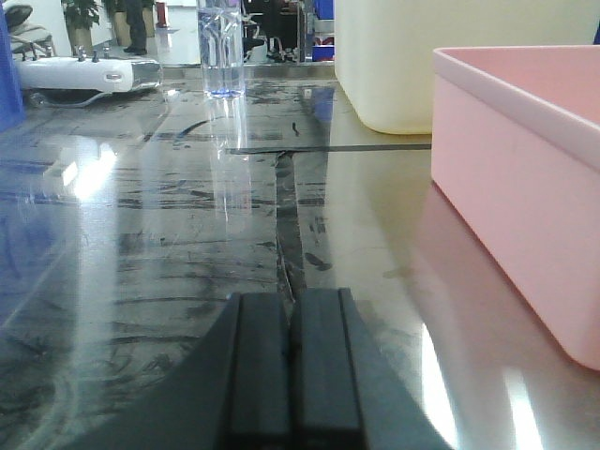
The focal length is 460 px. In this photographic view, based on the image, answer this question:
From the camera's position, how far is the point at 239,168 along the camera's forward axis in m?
0.423

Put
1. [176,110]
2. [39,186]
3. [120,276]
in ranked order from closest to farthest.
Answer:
[120,276] → [39,186] → [176,110]

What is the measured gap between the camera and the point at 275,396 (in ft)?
0.249

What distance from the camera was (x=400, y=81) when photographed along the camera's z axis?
457 millimetres

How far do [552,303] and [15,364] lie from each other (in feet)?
0.801

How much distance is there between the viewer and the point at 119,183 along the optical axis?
39.3 centimetres

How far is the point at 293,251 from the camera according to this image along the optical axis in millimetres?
290

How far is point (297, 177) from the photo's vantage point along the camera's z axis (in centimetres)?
40.2

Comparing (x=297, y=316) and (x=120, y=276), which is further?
(x=120, y=276)

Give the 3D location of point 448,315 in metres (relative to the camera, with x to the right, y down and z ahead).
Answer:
(0.080, 0.056, 0.234)

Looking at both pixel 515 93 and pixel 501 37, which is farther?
pixel 501 37

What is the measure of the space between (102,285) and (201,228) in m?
0.080

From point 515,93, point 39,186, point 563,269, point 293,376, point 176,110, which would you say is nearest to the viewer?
point 293,376

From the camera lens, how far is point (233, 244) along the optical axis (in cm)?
29.9

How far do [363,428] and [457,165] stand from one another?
11.21 inches

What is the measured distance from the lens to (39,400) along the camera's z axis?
187 millimetres

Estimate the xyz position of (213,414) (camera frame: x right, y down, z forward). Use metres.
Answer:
(-0.011, 0.031, 0.067)

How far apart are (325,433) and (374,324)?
166mm

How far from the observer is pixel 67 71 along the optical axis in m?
0.638

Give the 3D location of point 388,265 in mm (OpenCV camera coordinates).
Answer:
(58, 36, 274)

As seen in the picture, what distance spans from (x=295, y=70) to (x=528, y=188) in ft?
2.305

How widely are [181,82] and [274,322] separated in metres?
0.753

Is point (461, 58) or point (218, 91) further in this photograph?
point (218, 91)
